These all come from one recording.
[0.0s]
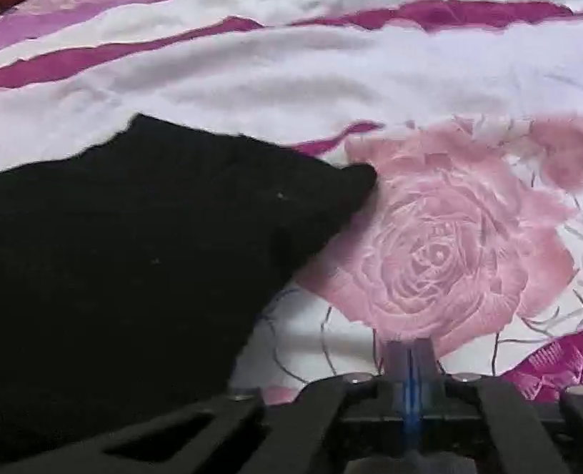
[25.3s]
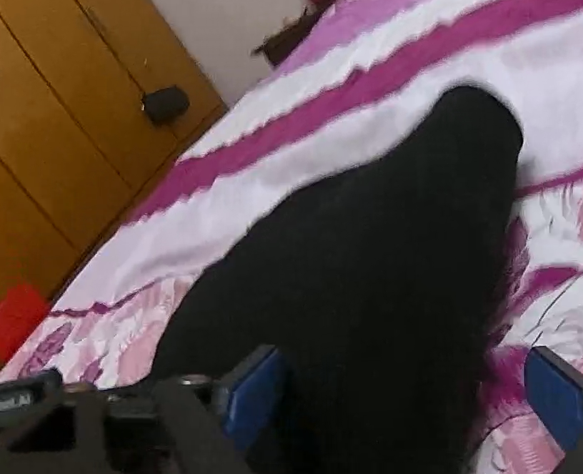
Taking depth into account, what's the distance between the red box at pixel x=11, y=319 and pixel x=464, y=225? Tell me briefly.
Best guess: 72.8 in.
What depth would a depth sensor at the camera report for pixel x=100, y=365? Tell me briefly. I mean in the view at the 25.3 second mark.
Roughly 17.1 in.
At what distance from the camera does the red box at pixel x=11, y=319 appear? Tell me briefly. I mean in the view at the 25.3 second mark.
It's about 66.0 in away.
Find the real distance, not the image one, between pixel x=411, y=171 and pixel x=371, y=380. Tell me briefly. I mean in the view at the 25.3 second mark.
Around 3.7 in, point to point.
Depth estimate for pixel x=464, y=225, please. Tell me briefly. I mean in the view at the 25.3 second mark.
I'd estimate 7.7 in.
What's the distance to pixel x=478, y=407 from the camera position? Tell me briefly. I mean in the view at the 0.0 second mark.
3.4 in, roughly.
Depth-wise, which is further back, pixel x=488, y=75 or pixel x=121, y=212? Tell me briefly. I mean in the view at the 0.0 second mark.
It would be pixel x=488, y=75.
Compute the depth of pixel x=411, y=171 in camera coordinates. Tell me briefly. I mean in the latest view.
8.2 in from the camera.
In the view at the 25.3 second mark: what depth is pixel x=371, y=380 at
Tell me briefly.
Depth: 5.8 in.
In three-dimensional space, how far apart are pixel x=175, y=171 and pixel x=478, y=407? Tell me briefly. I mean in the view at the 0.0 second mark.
Around 7.5 in, point to point.
